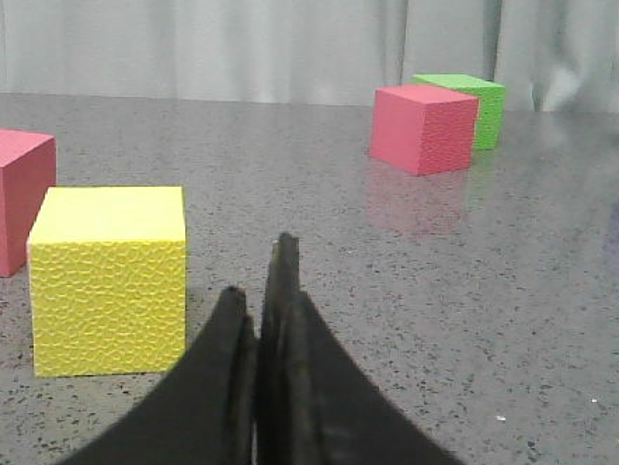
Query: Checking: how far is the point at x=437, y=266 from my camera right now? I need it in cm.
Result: 40.5cm
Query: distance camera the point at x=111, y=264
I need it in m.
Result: 0.265m
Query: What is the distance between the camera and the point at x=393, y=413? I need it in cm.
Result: 8.3cm
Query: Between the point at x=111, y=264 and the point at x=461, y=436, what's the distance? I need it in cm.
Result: 14.7cm
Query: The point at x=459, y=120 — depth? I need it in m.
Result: 0.565m
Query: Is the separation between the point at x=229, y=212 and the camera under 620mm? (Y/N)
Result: Y
